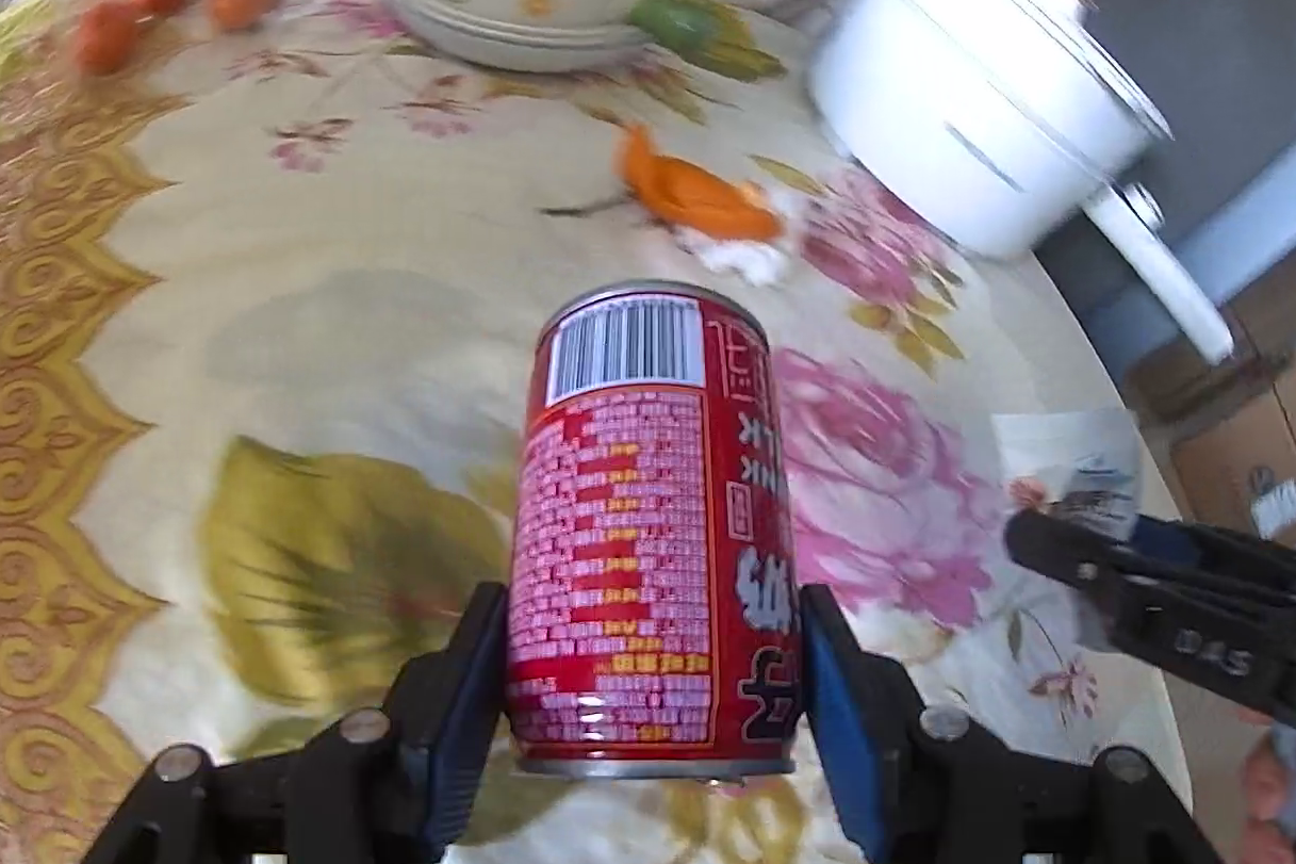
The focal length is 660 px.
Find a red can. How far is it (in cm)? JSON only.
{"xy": [653, 600], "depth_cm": 8.9}
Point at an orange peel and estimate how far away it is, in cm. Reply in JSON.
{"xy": [676, 191], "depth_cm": 27.9}
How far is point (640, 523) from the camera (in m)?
0.094
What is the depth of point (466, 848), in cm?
15.6
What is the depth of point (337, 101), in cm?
26.1
